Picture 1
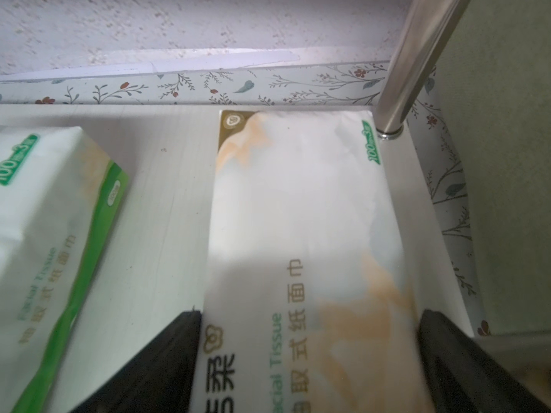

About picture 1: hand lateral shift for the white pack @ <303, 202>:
0.4 centimeters to the left
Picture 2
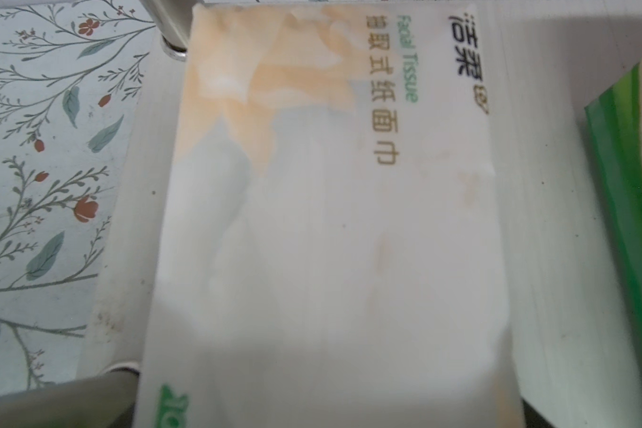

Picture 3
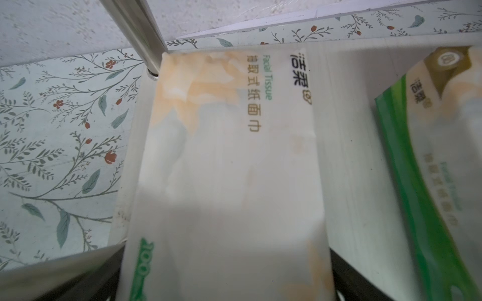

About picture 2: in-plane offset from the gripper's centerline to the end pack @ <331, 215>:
0.1 centimeters to the left and 5.3 centimeters up
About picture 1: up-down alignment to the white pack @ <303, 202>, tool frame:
2.9 centimeters up
